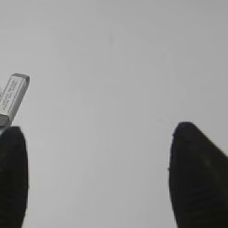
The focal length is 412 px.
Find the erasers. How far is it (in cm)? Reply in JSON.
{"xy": [9, 97], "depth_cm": 36.7}
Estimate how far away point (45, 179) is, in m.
0.333
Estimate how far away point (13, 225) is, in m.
0.105
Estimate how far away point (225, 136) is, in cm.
36.2
